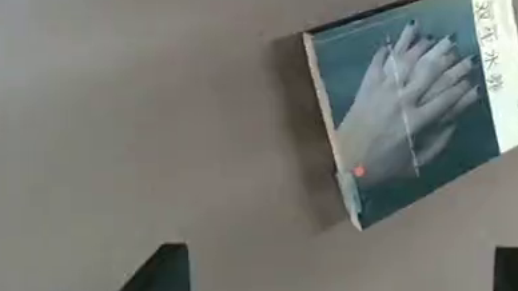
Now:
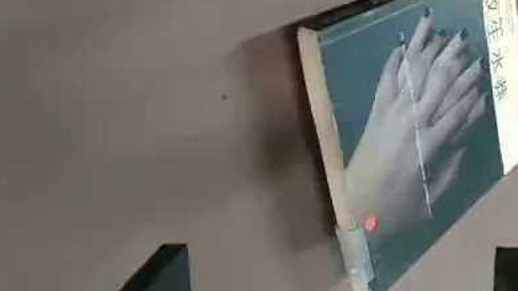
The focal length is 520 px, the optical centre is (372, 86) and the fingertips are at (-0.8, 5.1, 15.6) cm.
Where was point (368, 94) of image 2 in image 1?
[356, 79]
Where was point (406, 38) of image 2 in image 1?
[392, 39]
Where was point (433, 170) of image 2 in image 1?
[420, 140]
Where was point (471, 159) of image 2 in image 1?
[463, 136]
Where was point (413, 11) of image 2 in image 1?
[401, 20]
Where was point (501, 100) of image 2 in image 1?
[496, 92]
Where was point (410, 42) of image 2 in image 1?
[396, 42]
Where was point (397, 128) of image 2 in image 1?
[383, 105]
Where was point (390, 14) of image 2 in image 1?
[378, 22]
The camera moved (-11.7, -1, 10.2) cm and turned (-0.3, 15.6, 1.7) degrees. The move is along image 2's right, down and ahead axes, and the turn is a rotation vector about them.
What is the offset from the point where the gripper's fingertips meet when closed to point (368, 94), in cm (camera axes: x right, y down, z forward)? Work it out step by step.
Match in image 1: (356, 79)
Lens distortion: small
Without the rotation = (356, 79) rotated by (0.3, -15.6, -1.7) degrees = (209, 79)
Shift in x = 209 - 368 = -159 px
Pixels from centre = 209 - 372 = -163 px
Depth = (focal length · move right - pixels from centre · move ahead) / shift = (520 · (-11.7) - (-163) · 10.2) / (-159) = (-6084 - (-1662.6)) / (-159) = -4421.4 / (-159) = 27.8 cm
Right of the camera = (x - centre x) · depth / focal length = (368 - 372) · 27.8 / 520 = -0.2 cm
Down from the camera = (y - centre y) · depth / focal length = (94 - 86) · 27.8 / 520 = 0.4 cm
Offset = (right, down, depth) - fingertips = (-0.2, 0.4, 27.8) - (-0.8, 5.1, 15.6) = (0.6, -4.7, 12.2) cm
Is that point where the fingertips would close? no
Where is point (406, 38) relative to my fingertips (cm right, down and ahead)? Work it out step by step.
Match in image 1: (392, 39)
Lens distortion: small
Without the rotation = (392, 39) rotated by (0.3, -15.6, -1.7) degrees = (247, 36)
Shift in x = 247 - 406 = -159 px
Pixels from centre = 247 - 372 = -125 px
Depth = (focal length · move right - pixels from centre · move ahead) / shift = (520 · (-11.7) - (-125) · 10.2) / (-159) = (-6084 - (-1275)) / (-159) = -4809 / (-159) = 30.2 cm
Right of the camera = (x - centre x) · depth / focal length = (406 - 372) · 30.2 / 520 = 2.0 cm
Down from the camera = (y - centre y) · depth / focal length = (38 - 86) · 30.2 / 520 = -2.8 cm
Offset = (right, down, depth) - fingertips = (2.0, -2.8, 30.2) - (-0.8, 5.1, 15.6) = (2.8, -7.9, 14.6) cm
Is that point where the fingertips would close? no
